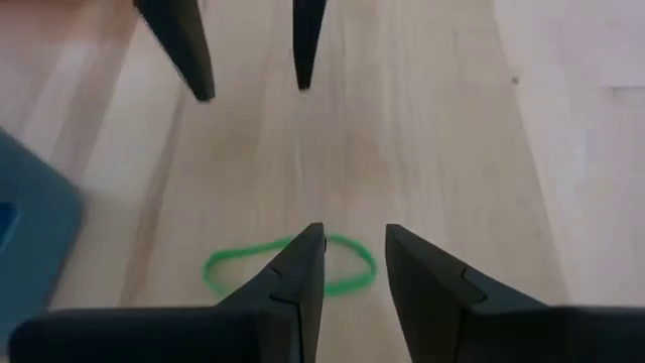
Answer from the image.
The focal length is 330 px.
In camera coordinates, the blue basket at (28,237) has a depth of 131 mm.
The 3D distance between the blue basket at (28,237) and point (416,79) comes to 199 mm.
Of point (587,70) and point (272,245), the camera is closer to point (272,245).
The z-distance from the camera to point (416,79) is 187 mm.
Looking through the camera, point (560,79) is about 182 mm away.
